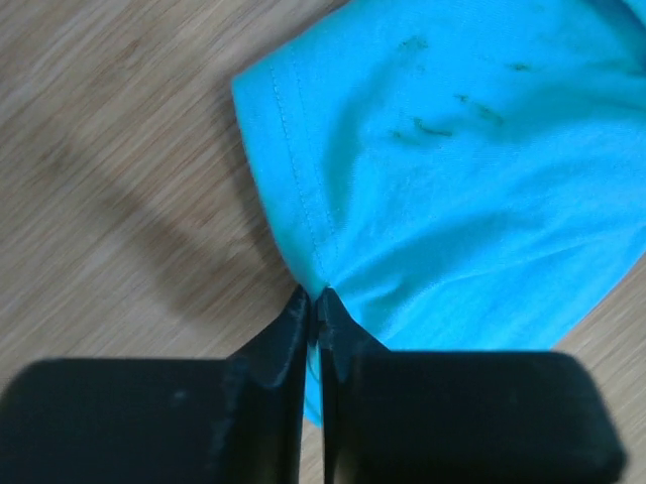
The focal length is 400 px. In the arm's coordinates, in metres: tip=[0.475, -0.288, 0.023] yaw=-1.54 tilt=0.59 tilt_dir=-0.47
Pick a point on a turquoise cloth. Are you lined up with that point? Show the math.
Turquoise cloth: pixel (447, 158)
Where the gripper would land: (315, 292)
Gap right in the image ~ 0.047 m
Gap up in the image ~ 0.049 m
Image right, in the arm's axes = (cos(yaw), sin(yaw)) = (cos(-1.54), sin(-1.54)) = (0.031, -1.000)
Image up, in the arm's axes = (-sin(yaw), cos(yaw)) = (1.000, 0.031)
Move = gap right * image right + gap up * image up = 0.047 * (0.031, -1.000) + 0.049 * (1.000, 0.031) = (0.050, -0.045) m
Goal = tip + move = (0.475, -0.288) + (0.050, -0.045) = (0.525, -0.333) m
Length of the move = sqrt(0.050**2 + (-0.045)**2) = 0.067 m
Lined up (within 0.02 m)? 0.067 >= 0.02, so no
